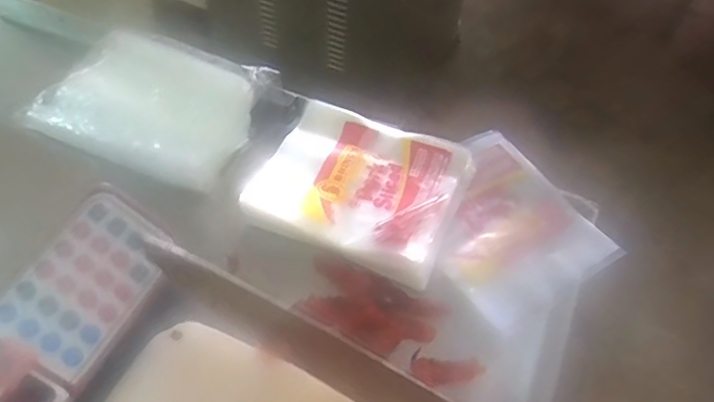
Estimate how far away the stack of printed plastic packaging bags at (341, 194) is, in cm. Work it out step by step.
Opposite edges: (249, 179), (436, 255)
True size ≈ 20.1 cm
Size in pixels = √((436 - 249)² + (255 - 179)²) = 202 px
Focal length ≈ 560 px
Depth = focal length · true size / size in pixels = 560 · 20.1 / 202 = 55.7 cm
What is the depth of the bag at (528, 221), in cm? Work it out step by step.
Opposite edges: (463, 141), (599, 269)
True size ≈ 18.6 cm
Size in pixels = √((599 - 463)² + (269 - 141)²) = 187 px
Depth = focal length · true size / size in pixels = 560 · 18.6 / 187 = 55.7 cm
